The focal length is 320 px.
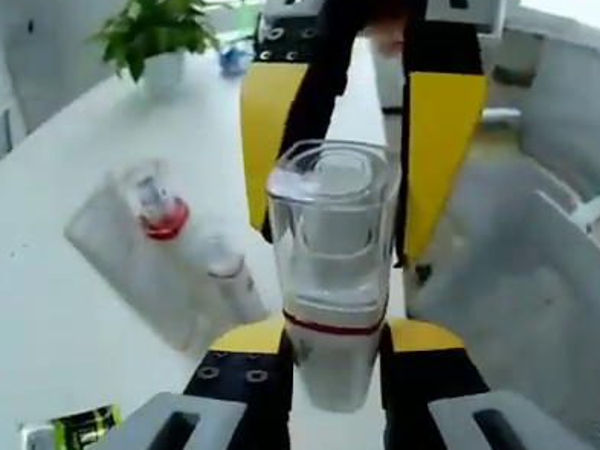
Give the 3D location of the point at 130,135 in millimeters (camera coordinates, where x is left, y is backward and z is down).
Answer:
(402, -664, -197)

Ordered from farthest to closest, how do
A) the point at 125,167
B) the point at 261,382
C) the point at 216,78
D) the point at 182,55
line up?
1. the point at 216,78
2. the point at 182,55
3. the point at 125,167
4. the point at 261,382

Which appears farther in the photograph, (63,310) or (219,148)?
(219,148)

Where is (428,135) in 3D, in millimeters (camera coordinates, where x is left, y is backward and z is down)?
(-30, -70, -21)

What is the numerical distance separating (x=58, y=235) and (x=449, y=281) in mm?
556

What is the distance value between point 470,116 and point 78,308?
432mm

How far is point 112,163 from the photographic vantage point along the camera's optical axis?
572 millimetres

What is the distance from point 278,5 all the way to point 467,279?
0.25 meters

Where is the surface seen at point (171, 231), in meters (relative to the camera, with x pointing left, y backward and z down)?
(0.096, -0.229, 0.007)

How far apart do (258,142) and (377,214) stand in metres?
0.04

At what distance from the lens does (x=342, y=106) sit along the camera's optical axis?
0.65 meters

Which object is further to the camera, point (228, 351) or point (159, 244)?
point (159, 244)

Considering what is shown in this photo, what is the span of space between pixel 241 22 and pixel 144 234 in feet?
5.01

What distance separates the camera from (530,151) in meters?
0.97

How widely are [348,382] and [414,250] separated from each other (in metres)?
0.06

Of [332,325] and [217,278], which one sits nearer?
[332,325]

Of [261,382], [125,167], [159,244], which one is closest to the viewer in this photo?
[261,382]

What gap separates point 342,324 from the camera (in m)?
0.08

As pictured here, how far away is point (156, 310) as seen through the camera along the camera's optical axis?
21.7 cm

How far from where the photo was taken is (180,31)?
0.69 meters

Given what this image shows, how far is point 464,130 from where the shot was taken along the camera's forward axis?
0.221 feet

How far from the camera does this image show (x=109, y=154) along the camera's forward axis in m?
0.60

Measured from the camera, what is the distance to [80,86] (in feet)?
7.09
